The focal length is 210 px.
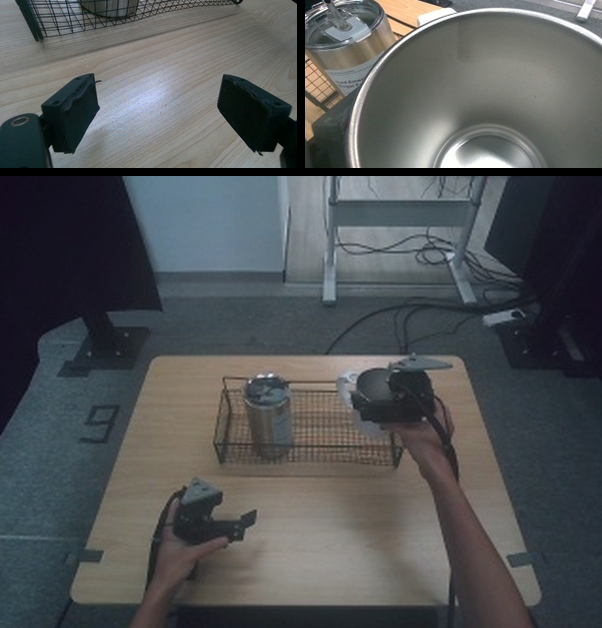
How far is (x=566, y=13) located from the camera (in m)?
1.524

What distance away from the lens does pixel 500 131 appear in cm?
12.3

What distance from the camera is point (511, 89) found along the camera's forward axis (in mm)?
105

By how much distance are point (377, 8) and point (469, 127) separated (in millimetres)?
172

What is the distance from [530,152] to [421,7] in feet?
1.612

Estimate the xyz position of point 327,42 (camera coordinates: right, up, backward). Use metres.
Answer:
(-0.114, 0.038, -0.202)

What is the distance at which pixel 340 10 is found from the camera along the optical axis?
228 millimetres

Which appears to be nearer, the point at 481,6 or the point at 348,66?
the point at 348,66

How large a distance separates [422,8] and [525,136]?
1.569 ft

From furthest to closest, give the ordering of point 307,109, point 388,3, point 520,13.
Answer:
point 388,3 > point 307,109 > point 520,13

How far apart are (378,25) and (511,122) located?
164mm

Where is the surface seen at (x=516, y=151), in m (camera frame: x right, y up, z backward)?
(0.035, -0.037, -0.116)

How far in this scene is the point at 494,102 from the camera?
0.373ft

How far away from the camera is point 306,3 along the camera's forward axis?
956 millimetres

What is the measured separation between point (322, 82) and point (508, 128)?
39.3 cm

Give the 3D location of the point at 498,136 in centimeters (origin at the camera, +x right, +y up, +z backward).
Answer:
(2.6, -3.0, -12.3)

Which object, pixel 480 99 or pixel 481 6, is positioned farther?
pixel 481 6

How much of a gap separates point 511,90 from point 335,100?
346 mm

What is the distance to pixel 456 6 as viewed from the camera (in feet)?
5.737

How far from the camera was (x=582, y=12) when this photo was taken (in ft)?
4.655

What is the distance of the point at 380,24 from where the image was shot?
0.217 m

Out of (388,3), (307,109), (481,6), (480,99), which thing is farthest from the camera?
(481,6)

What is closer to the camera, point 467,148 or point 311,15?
point 467,148
